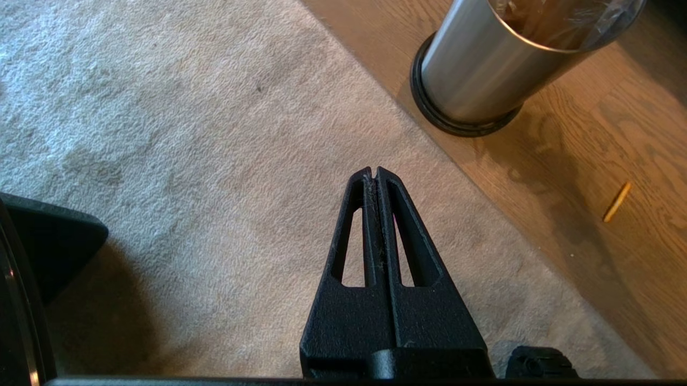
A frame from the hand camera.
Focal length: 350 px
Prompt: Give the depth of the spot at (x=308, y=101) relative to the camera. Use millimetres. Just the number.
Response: 691

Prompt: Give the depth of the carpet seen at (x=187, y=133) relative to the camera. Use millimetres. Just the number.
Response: 680

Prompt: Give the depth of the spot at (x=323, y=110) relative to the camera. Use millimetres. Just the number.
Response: 690

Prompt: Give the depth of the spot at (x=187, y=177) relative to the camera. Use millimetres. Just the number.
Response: 672

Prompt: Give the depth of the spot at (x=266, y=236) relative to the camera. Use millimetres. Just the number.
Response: 665

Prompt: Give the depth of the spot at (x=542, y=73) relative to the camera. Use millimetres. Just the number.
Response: 448

